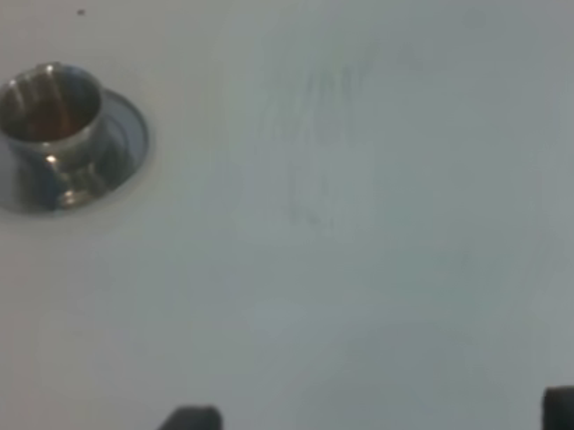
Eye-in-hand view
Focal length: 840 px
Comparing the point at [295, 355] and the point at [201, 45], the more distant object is the point at [201, 45].
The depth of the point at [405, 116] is 49.8 cm.
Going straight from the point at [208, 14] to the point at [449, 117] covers 17.3 cm.
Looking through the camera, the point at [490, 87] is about 51.1 cm away.
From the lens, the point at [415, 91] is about 51.0 cm away.
